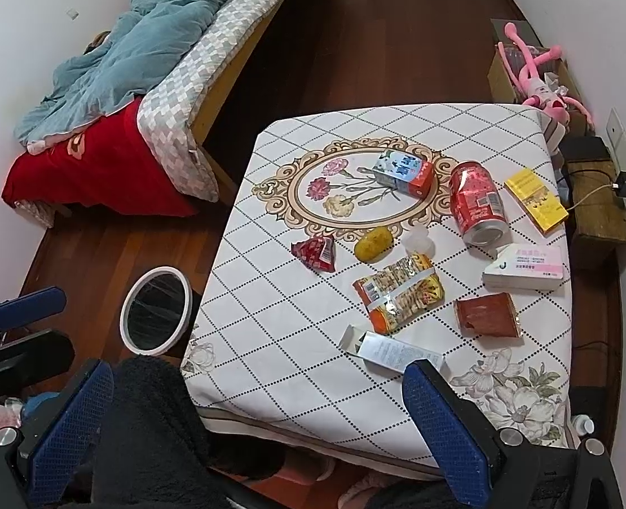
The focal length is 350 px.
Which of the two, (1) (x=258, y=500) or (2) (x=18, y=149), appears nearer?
(1) (x=258, y=500)

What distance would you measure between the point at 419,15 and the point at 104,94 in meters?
1.529

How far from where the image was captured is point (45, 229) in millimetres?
1684

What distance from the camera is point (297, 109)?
4.463 feet

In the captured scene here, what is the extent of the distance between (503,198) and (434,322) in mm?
208

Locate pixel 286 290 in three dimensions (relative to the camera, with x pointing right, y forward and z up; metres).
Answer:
(-0.038, 0.504, -0.052)

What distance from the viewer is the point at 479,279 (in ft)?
1.356

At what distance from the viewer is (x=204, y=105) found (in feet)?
3.021

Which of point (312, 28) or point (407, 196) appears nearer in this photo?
point (407, 196)

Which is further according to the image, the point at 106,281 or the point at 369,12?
the point at 369,12

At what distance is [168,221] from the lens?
52.37 inches

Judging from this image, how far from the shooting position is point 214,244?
1.177 metres

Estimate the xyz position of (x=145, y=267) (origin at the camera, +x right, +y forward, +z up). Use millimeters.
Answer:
(-658, 1260, -49)

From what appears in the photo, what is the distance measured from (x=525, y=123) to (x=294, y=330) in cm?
51.3

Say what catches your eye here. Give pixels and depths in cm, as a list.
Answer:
- long white box (389, 350): 38.2 cm
- white diamond-patterned cloth (277, 308): 49.6 cm
- blue-red carton (404, 171): 48.9 cm
- small red wrapper (316, 253): 51.3 cm
- red soda can (478, 203): 40.1 cm
- snack packet (399, 294): 42.1 cm

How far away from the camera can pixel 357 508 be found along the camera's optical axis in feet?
1.850

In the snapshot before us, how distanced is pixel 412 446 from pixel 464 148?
0.435m

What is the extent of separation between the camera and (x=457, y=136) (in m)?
0.522
